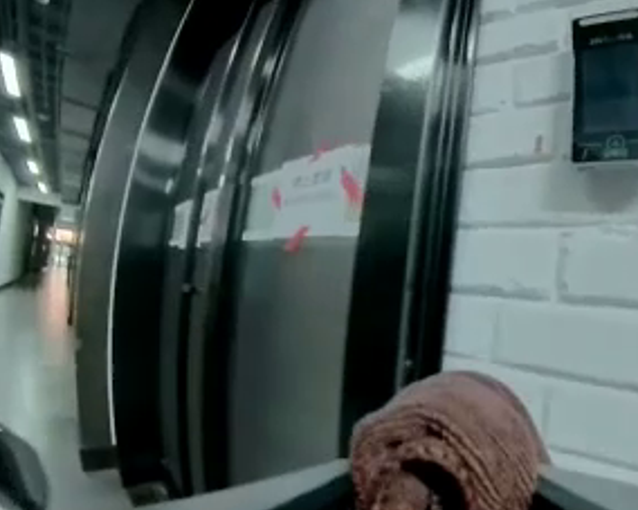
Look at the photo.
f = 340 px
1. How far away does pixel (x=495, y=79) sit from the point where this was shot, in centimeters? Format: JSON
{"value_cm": 30.8}
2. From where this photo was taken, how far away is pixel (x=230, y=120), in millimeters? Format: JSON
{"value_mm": 1201}
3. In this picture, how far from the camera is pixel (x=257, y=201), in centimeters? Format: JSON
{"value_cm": 110.0}
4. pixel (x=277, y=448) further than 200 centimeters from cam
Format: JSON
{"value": false}
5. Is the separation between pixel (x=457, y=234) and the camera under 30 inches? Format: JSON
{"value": true}
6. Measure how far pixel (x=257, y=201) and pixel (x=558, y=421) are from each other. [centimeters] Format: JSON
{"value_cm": 101.5}
